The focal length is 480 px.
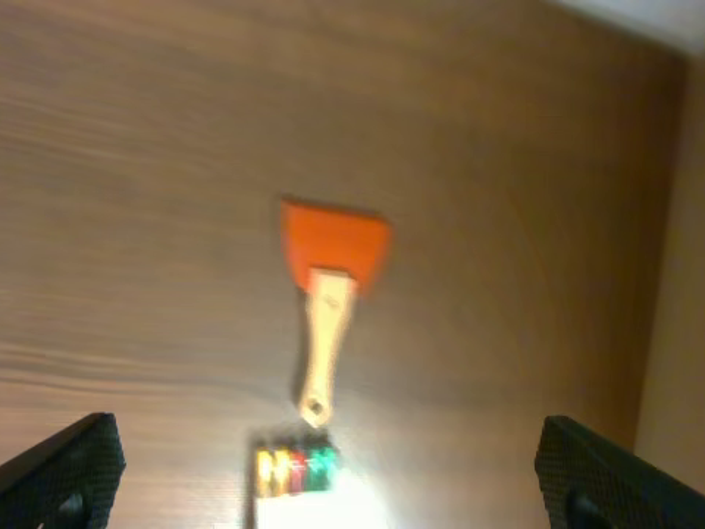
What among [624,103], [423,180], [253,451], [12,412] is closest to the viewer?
[12,412]

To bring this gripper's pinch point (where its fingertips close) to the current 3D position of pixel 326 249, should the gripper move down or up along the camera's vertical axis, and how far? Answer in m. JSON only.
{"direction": "up", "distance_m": 0.048}

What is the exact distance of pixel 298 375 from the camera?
0.409m

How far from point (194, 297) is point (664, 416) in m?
0.523

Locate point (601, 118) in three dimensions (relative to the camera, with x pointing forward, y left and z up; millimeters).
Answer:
(525, -266, 157)

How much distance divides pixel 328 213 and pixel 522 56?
26.1 centimetres

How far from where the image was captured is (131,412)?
1.181ft

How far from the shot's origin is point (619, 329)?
545mm

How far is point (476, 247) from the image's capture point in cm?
47.1

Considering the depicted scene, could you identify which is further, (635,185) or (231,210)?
(635,185)

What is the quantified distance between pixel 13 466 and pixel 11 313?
0.327m

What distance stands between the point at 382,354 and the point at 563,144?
0.952ft

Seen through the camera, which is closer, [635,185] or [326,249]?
[326,249]

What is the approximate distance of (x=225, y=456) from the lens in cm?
38.8

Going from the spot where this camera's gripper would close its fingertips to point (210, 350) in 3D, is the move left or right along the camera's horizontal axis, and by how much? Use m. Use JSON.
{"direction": "left", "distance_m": 0.109}

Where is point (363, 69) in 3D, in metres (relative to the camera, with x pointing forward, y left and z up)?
(0.421, -0.009, 0.172)

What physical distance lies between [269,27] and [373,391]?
1.075 ft

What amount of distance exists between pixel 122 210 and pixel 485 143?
33.5 centimetres

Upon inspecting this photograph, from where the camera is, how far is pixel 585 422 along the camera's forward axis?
1.746 ft

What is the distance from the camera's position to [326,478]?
15.88 inches

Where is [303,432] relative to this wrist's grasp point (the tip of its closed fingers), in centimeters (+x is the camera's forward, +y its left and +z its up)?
(31.8, 3.7, -11.2)

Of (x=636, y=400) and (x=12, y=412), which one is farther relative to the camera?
(x=636, y=400)

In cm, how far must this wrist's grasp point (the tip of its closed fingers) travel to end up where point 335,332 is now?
30.8

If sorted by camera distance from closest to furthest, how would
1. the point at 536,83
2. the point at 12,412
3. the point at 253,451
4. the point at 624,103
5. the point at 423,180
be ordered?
the point at 12,412 → the point at 253,451 → the point at 423,180 → the point at 536,83 → the point at 624,103

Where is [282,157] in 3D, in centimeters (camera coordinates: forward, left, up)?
(39.7, 5.9, 8.9)

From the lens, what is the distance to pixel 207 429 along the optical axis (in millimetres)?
382

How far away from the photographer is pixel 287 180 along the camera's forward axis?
39.9cm
